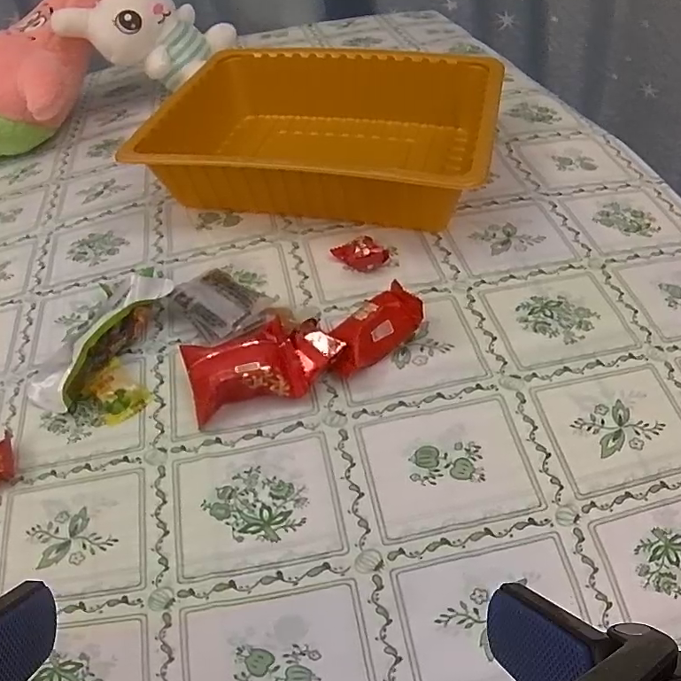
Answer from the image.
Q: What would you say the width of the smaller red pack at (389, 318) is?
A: Around 32 mm
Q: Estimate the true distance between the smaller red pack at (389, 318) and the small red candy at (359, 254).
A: Around 75 mm
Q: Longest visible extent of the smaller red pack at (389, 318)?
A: Around 64 mm
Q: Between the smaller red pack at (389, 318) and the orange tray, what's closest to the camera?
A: The smaller red pack
